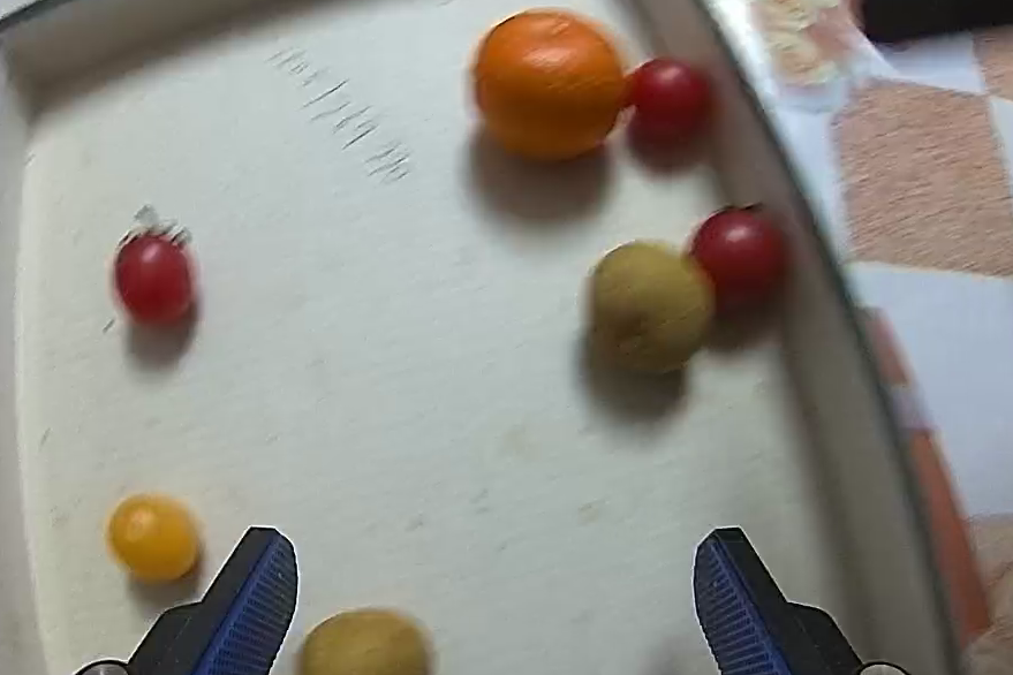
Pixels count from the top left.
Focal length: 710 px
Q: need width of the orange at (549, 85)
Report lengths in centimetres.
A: Roughly 3.6 cm.
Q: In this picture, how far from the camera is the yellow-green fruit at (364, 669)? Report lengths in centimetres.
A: Roughly 12.3 cm.
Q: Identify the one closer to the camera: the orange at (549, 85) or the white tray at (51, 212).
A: The orange.
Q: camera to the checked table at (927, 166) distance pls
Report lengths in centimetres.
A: Roughly 17.6 cm.
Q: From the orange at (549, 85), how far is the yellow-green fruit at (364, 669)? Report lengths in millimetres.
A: Roughly 128 mm.
